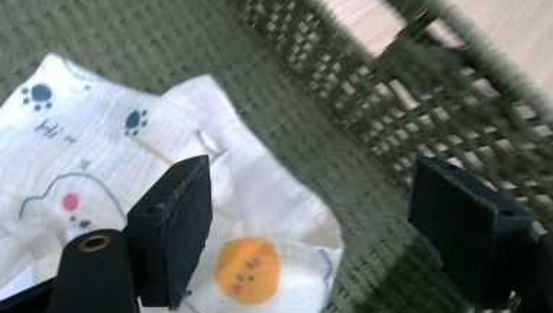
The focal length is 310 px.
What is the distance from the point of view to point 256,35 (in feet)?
0.76

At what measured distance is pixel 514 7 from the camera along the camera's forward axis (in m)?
0.30

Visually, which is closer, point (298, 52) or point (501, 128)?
point (501, 128)

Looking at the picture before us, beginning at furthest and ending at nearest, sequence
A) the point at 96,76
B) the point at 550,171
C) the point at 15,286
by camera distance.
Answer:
the point at 96,76 → the point at 15,286 → the point at 550,171

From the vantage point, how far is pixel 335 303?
187 mm

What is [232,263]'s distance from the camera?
17.2cm

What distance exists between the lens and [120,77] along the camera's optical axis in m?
0.20

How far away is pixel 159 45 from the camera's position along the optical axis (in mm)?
215

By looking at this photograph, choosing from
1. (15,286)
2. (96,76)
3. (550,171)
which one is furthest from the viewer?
(96,76)

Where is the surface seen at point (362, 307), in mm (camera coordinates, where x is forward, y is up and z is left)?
(190, -92, -53)

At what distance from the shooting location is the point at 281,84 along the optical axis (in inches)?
8.76

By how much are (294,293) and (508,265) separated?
0.12m

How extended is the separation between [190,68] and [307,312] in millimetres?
169

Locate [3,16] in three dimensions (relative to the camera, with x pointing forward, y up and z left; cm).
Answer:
(19.9, 8.8, 17.1)

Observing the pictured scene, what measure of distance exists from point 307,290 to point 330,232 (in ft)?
0.12

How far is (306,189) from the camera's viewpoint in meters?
0.20

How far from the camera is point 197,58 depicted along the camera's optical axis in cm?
21.8

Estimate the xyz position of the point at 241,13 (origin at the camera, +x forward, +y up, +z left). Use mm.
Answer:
(233, 106, 26)

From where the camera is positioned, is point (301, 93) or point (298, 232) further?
point (301, 93)

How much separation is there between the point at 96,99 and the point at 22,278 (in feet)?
0.34

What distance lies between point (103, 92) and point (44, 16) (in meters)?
0.07

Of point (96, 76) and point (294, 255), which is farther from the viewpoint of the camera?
point (96, 76)

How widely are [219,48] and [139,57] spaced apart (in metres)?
0.05
